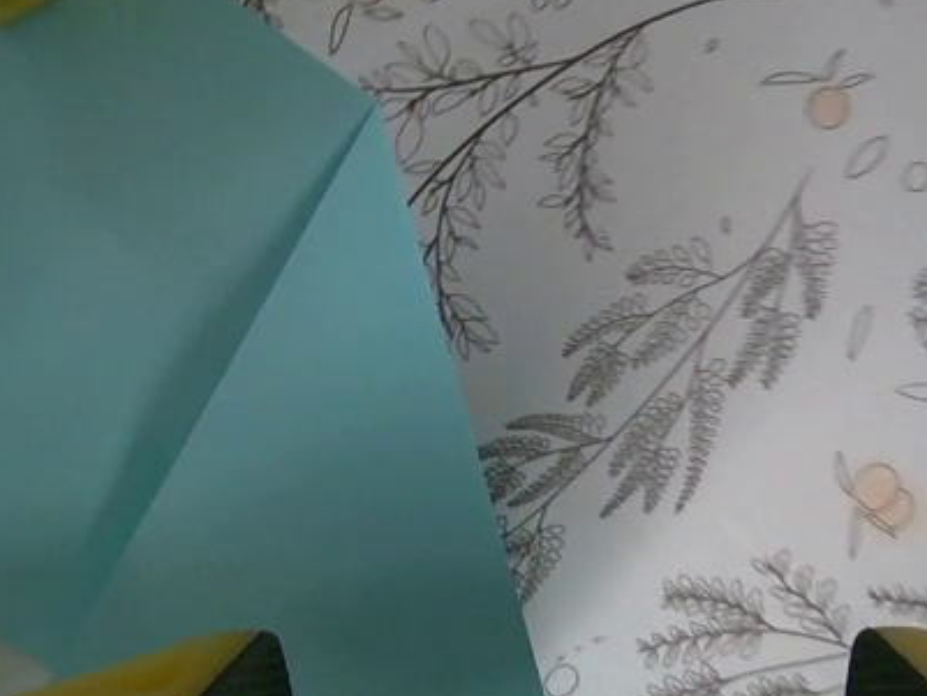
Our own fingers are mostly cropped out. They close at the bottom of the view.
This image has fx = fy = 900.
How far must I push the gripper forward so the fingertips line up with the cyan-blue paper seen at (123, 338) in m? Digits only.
0.027
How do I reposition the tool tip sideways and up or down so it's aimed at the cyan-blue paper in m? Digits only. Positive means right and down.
(-0.053, -0.025)
